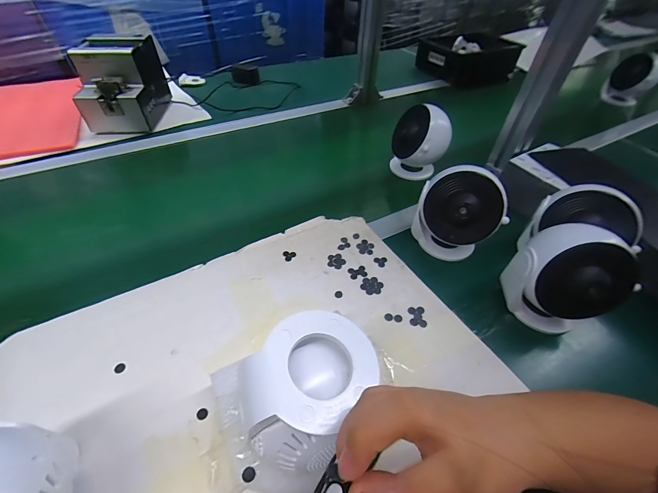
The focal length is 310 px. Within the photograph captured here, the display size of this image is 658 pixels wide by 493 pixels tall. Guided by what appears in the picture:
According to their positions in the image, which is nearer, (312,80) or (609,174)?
(609,174)

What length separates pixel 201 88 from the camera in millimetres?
900

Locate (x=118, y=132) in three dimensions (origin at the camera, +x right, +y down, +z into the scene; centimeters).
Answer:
(-45.6, -24.8, 67.5)

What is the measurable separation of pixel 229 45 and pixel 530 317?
114.8 cm

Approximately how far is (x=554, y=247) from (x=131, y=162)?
1.225 m

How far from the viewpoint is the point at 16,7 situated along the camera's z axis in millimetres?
764

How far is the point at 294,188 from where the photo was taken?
137.0cm

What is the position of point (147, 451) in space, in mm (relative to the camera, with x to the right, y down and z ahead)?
(-167, 189, 286)

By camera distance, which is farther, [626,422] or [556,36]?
[556,36]

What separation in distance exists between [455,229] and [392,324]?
0.156m

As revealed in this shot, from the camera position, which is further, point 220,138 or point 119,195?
point 220,138

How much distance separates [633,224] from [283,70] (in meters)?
1.091

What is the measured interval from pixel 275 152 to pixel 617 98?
1164 mm

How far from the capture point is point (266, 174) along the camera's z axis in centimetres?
133.0

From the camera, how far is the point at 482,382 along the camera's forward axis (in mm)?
340

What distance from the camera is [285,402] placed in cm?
19.9

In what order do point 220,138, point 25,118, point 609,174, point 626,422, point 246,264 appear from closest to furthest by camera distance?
1. point 626,422
2. point 246,264
3. point 609,174
4. point 25,118
5. point 220,138

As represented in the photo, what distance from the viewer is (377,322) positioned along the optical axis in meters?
0.384

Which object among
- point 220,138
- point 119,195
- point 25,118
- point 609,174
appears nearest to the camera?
point 609,174

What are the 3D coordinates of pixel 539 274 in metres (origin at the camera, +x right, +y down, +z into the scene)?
(0.230, 0.030, 0.340)

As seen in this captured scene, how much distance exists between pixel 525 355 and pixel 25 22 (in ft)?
4.240

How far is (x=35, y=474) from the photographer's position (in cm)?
19.9

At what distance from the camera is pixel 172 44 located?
95.5 centimetres
